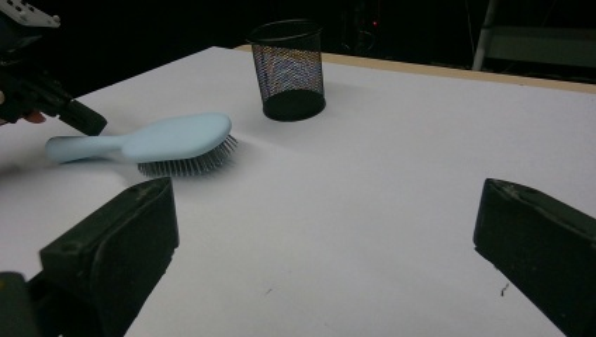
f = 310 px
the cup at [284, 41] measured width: 75 mm.
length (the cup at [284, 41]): 124 mm.
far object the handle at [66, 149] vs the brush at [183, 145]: The handle.
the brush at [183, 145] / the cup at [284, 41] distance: 147 mm.
